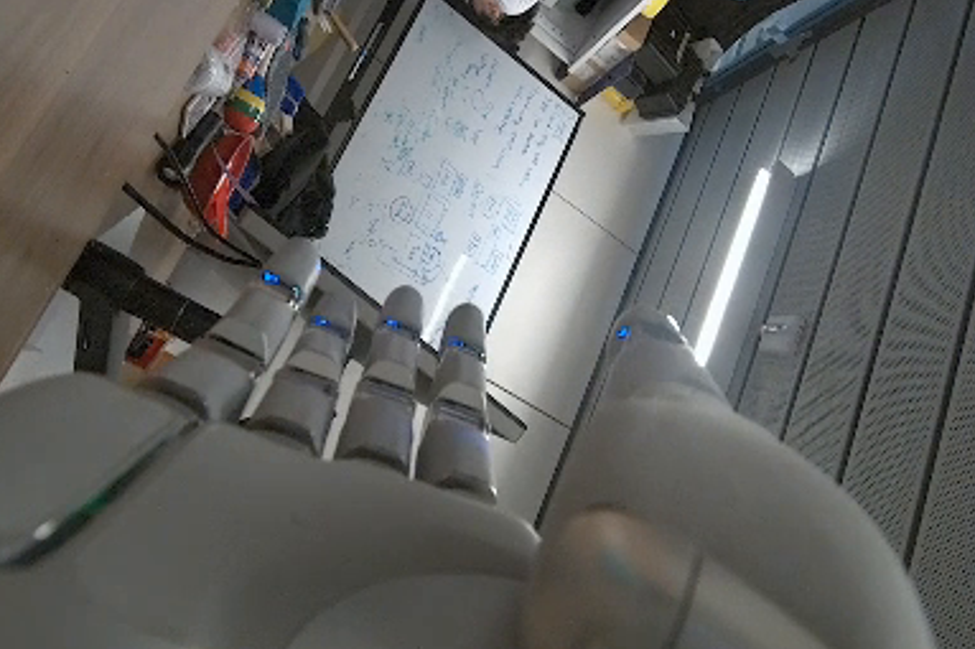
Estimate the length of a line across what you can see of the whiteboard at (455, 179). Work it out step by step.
Actual size ≈ 71.9 cm
Endpoints: (355, 130), (533, 218)
Size in the image = sqrt((533 - 355)^2 + (218 - 130)^2) = 199 px
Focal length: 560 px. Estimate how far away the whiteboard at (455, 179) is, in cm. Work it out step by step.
Distance = focal length * actual size / size in the image = 560 * 71.9 / 199 = 202.3 cm
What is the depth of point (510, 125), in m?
2.118
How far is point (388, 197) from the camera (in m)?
1.979
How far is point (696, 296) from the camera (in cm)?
224.6
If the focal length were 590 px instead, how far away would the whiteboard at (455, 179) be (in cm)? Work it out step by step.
Distance = focal length * actual size / size in the image = 590 * 71.9 / 199 = 213.2 cm
